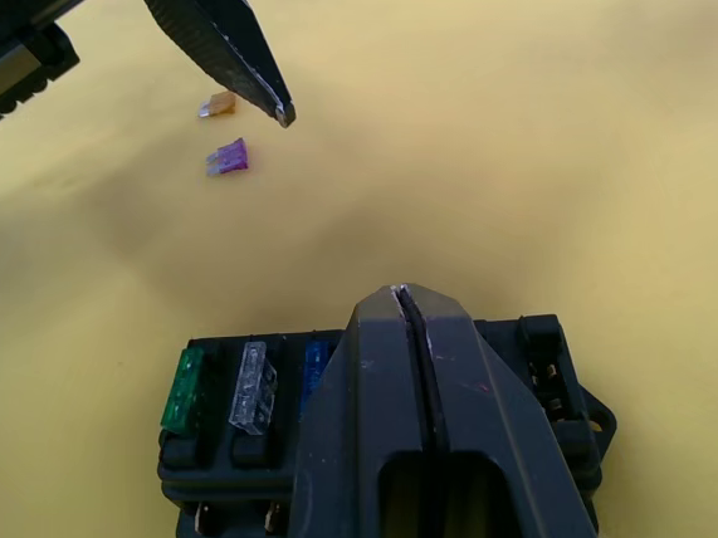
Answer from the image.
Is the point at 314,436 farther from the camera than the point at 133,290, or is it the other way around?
The point at 133,290.

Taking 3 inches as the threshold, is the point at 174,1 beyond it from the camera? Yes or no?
Yes.

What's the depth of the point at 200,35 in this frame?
Roughly 4.8 inches.

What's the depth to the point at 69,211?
Roughly 8.1 inches.

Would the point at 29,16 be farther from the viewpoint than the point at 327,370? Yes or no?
Yes.

